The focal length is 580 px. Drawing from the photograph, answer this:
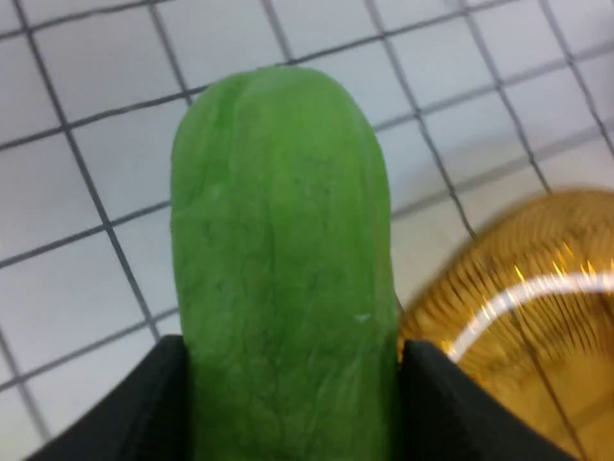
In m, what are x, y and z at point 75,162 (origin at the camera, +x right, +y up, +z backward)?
(-0.087, 0.025, -0.214)

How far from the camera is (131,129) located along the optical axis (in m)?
0.223

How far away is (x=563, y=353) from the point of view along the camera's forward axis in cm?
26.0

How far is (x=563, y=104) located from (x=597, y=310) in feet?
0.340

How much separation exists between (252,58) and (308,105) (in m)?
0.152

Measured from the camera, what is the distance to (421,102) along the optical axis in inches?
10.56

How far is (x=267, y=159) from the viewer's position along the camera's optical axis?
9.9 centimetres

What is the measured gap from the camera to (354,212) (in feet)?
0.336

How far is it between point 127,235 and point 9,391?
0.067m

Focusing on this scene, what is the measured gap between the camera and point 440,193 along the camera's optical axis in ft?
0.861

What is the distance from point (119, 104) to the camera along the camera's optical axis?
22.3 centimetres

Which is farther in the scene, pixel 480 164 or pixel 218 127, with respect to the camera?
pixel 480 164

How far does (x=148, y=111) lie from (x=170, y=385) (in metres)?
0.157

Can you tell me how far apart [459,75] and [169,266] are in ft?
0.534

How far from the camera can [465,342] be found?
0.226m

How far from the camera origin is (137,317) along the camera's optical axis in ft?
0.697

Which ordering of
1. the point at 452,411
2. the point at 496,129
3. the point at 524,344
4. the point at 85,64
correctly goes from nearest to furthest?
the point at 452,411
the point at 85,64
the point at 524,344
the point at 496,129

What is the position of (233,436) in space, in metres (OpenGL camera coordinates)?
(-0.012, -0.034, -0.096)

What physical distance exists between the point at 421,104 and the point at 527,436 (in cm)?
20.6

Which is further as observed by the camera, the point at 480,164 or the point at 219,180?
the point at 480,164

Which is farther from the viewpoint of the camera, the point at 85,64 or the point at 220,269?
the point at 85,64

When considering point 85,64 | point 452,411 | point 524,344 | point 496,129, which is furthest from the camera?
point 496,129

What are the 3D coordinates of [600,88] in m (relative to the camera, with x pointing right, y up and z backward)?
(0.151, 0.073, -0.306)
